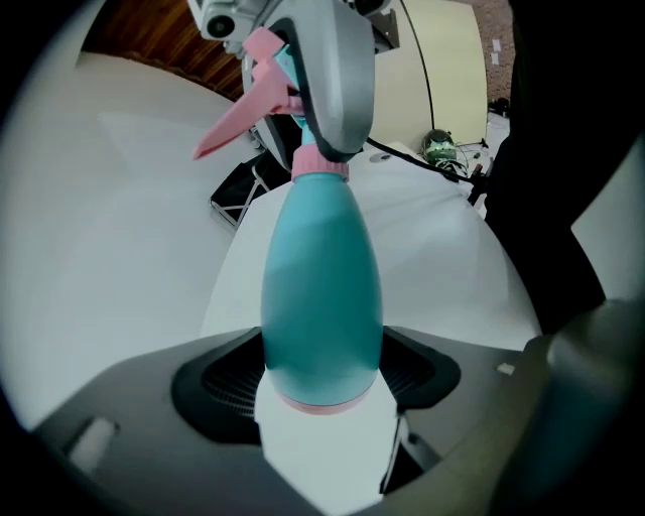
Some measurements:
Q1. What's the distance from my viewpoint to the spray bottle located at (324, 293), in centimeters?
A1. 5.5

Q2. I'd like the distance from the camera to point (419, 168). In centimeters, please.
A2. 30.0

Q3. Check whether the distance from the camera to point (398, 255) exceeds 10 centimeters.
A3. yep

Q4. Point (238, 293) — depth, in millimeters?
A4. 318

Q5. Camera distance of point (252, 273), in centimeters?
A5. 33.4

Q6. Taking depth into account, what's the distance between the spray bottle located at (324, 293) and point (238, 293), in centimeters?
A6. 33.5

